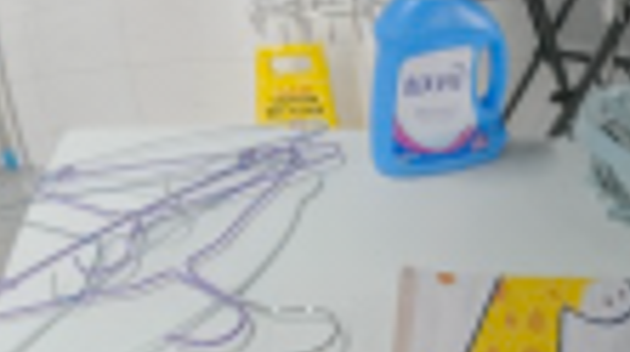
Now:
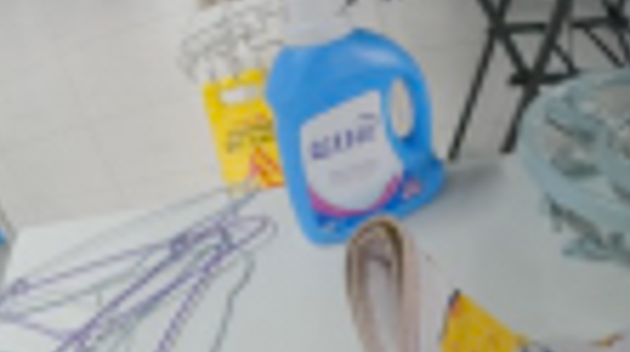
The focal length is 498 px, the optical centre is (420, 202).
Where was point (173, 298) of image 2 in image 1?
[241, 196]
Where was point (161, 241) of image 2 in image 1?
[228, 151]
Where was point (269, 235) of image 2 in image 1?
[338, 163]
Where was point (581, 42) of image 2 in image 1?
[621, 78]
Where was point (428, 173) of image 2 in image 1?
[495, 132]
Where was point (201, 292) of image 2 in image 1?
[271, 196]
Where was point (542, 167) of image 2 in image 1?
[600, 139]
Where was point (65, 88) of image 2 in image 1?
[115, 26]
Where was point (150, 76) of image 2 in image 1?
[203, 32]
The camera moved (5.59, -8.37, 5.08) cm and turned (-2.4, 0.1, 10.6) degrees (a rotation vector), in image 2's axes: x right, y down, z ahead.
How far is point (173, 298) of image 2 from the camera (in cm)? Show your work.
In image 1: (241, 196)
Lens distortion: too large to triangulate
Estimated depth ≈ 43.1 cm
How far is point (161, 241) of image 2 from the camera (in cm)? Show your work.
In image 1: (228, 151)
Lens distortion: too large to triangulate
Estimated depth ≈ 51.2 cm
